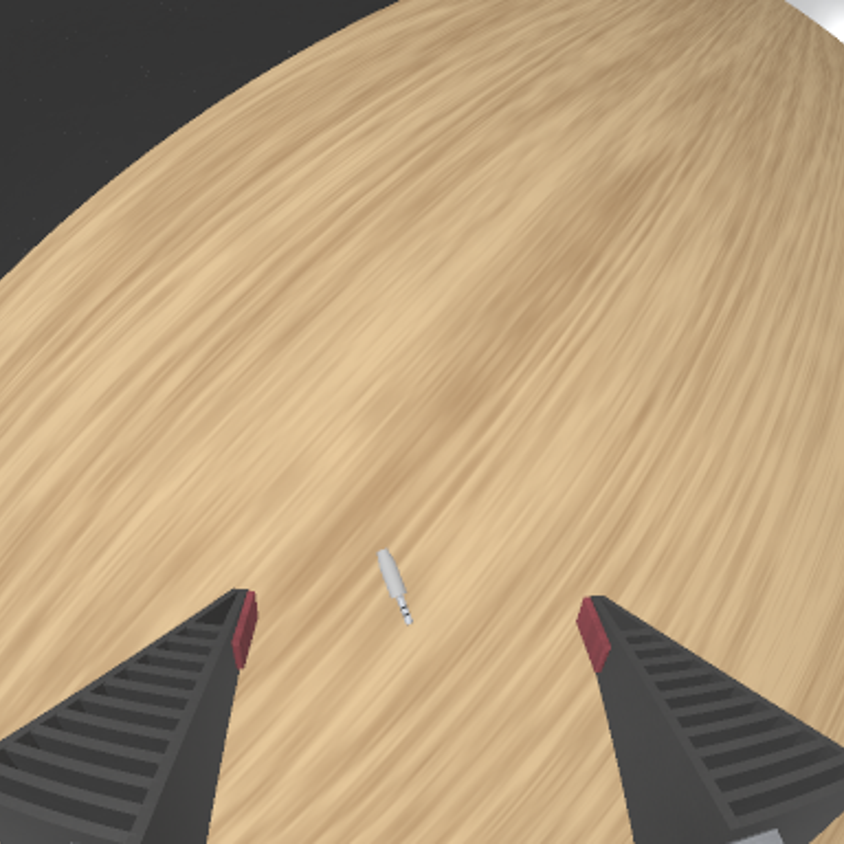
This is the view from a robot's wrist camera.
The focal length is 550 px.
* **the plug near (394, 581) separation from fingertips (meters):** 0.138
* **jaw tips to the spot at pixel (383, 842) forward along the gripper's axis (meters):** 0.027
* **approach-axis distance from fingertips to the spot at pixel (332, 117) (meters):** 0.323
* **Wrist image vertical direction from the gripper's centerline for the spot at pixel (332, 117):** up
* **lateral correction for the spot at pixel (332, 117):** left
